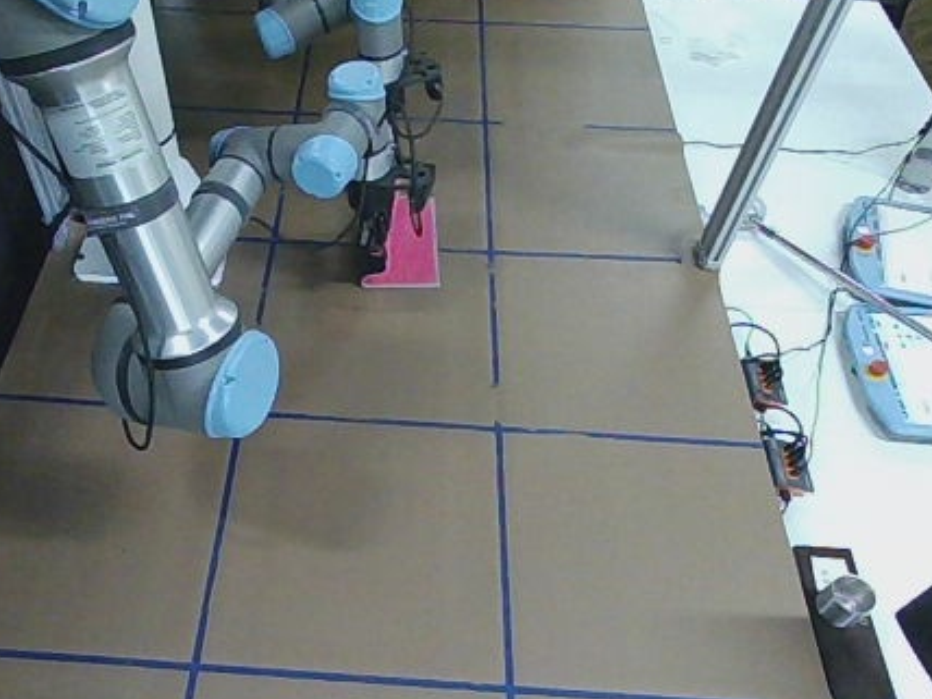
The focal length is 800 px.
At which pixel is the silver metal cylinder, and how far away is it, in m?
(843, 602), 1.089 m
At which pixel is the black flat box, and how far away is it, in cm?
(856, 667), 106.2 cm
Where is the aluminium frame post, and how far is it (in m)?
(782, 116), 1.176 m
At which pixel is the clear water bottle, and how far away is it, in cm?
(928, 168), 164.5 cm
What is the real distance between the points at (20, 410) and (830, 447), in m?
1.323
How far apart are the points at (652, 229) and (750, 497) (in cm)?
58.7
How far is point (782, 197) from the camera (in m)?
1.725
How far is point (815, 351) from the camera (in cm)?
146.9
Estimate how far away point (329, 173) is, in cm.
103.2
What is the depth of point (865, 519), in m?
1.267
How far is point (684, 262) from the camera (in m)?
1.446
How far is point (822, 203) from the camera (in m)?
1.711
